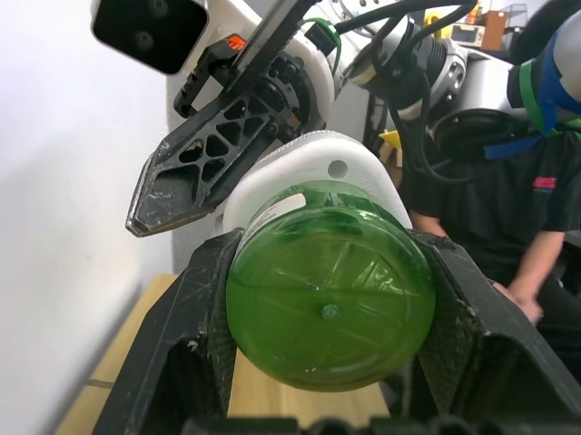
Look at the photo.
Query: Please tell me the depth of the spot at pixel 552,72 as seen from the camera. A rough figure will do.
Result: 23 cm
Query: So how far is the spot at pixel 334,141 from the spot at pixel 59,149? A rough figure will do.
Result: 31 cm
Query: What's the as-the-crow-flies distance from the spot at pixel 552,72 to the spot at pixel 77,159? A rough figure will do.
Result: 39 cm
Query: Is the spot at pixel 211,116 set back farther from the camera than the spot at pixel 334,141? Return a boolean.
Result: True
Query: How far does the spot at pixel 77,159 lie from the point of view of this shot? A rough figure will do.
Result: 34 cm
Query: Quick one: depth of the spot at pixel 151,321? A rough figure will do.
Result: 6 cm
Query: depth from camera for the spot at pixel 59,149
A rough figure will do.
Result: 32 cm
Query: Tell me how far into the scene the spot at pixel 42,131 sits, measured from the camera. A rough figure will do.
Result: 29 cm
